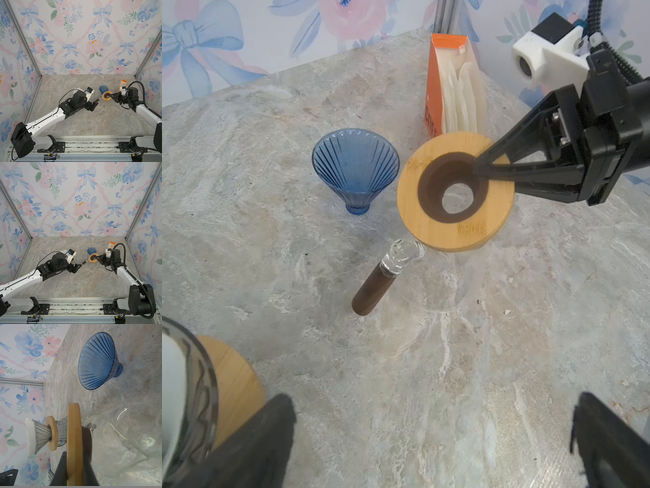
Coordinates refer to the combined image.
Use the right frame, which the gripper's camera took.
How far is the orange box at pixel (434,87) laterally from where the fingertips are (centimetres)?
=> right by 0.4
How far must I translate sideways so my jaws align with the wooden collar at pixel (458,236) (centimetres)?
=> right by 2.1
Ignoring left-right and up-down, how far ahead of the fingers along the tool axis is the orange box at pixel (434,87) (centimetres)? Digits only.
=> 42.2
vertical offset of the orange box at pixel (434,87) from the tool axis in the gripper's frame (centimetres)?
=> up by 7.2
